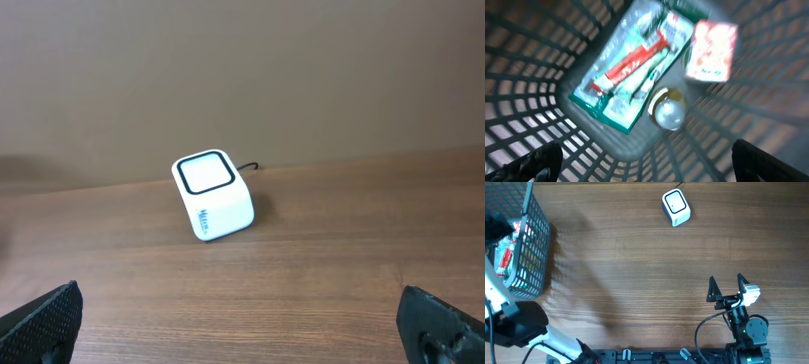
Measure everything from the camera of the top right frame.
Q1. Estimate the distance between the camera and the toothpaste pack at (x=629, y=76).
1. 100 millimeters 2. 542 millimeters 3. 175 millimeters 4. 308 millimeters
A1. 4.

Q2. Could a parallel gripper set to 30 millimeters close around the pink box at (x=711, y=50)?
1. Yes 2. No
A2. 2.

Q3. Camera-to-pink box at (x=711, y=50) range?
1. 360 millimeters 2. 217 millimeters
A3. 2.

